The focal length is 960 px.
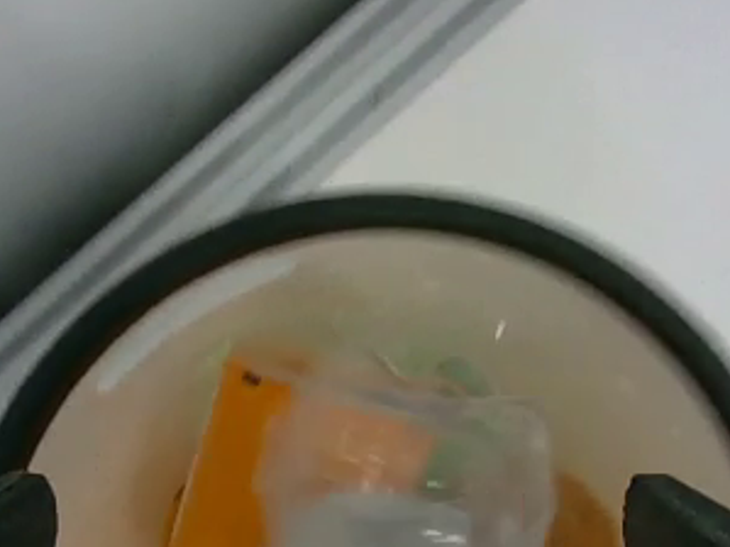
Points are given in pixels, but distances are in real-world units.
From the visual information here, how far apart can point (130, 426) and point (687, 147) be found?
1.165 feet

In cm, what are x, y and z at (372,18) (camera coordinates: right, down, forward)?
(0.4, -13.9, 54.6)

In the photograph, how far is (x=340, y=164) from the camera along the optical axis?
49.9cm

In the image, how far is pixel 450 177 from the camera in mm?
494

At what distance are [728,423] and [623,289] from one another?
0.134 ft

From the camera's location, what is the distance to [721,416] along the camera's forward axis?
0.737 feet

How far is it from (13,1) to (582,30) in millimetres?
281

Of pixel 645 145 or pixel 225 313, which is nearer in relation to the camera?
pixel 225 313

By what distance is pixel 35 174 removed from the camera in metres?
0.509

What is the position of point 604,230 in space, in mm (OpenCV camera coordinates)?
(121, -21, 486)

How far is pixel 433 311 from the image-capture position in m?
0.261

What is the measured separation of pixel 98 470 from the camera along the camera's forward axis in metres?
0.241

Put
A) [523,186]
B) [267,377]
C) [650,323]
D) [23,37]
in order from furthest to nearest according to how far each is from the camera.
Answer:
[523,186] > [23,37] > [267,377] > [650,323]

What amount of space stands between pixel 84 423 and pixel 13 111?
0.892ft

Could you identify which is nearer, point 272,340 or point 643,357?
point 643,357

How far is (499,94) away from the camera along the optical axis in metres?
0.506

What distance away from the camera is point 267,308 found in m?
0.251

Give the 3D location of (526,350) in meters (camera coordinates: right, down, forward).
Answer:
(0.045, 0.022, 0.267)

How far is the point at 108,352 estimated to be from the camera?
0.750 ft

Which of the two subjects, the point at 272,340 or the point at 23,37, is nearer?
the point at 272,340

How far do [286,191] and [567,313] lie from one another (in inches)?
11.17

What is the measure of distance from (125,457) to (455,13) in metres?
0.359

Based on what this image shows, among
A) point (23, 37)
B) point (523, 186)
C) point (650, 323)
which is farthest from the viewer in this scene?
point (523, 186)
